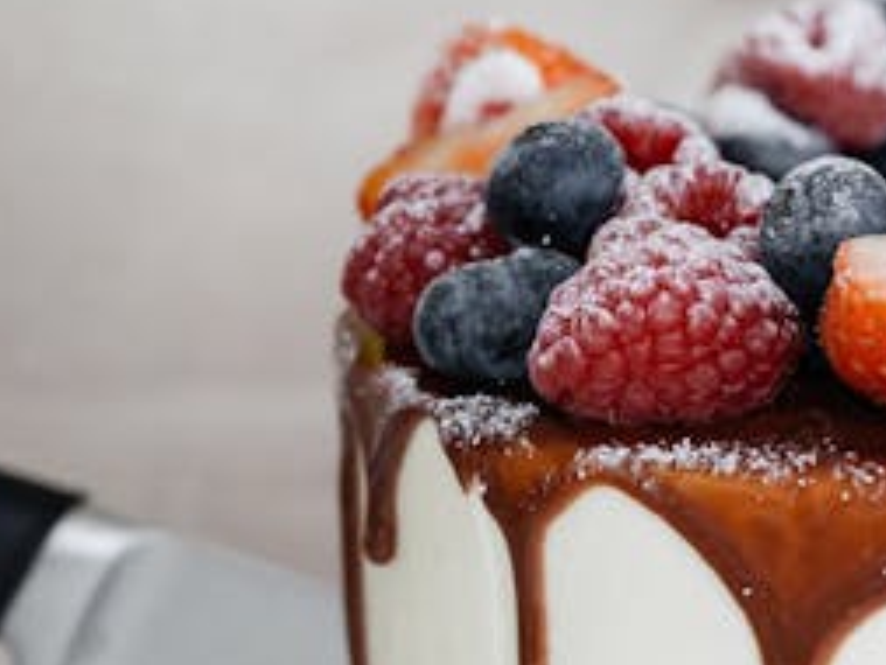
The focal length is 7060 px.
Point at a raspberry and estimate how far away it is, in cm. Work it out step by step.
Pixel: (663, 330)
Edges: (534, 344), (793, 313)
Apparent size = sqrt((793 - 534)^2 + (344 - 313)^2) = 261 px
True size: about 2.7 cm
Depth = focal length * true size / apparent size = 7060 * 2.7 / 261 = 73.0 cm
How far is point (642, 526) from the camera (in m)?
0.729
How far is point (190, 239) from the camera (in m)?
1.015
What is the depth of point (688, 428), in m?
0.738
